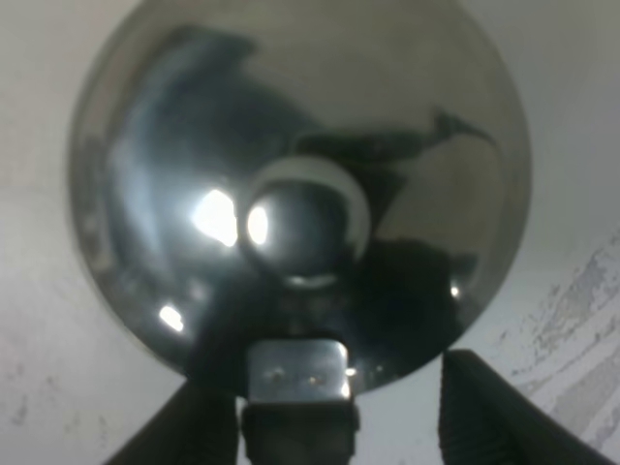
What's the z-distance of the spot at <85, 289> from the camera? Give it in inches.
7.3 inches

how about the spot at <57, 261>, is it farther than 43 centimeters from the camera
nope

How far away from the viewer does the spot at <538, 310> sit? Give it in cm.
19.1 centimeters

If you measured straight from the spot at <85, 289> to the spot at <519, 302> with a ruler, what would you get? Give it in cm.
13.7 centimeters

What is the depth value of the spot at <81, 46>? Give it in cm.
17.0 centimeters

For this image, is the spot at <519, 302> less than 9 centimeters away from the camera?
nope

